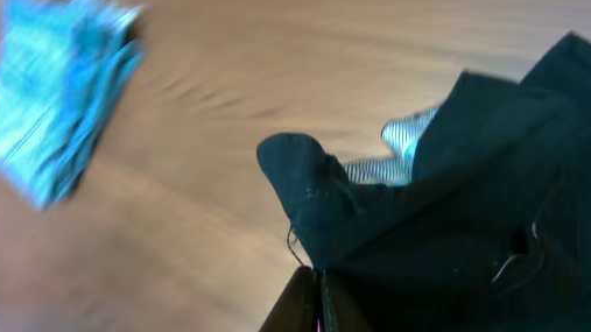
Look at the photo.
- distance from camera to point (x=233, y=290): 37.6 cm
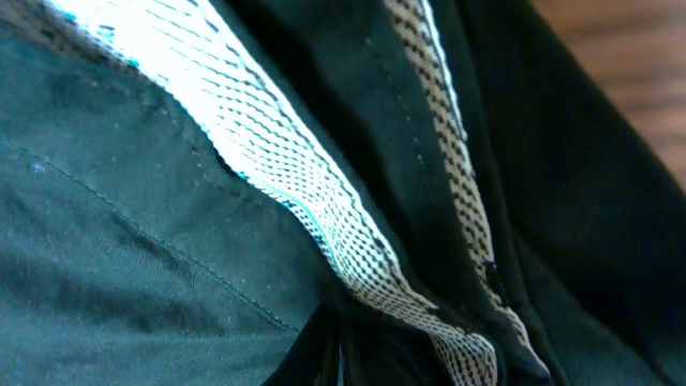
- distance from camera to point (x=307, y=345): 6.6 cm
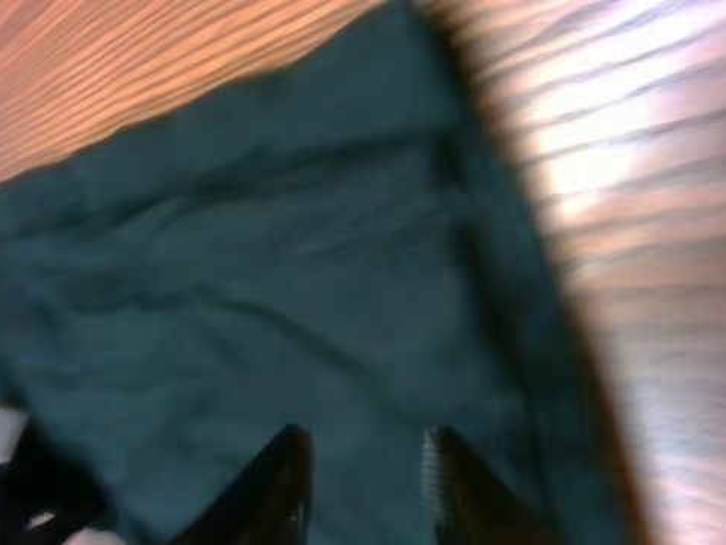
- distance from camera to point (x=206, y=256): 22.4 cm
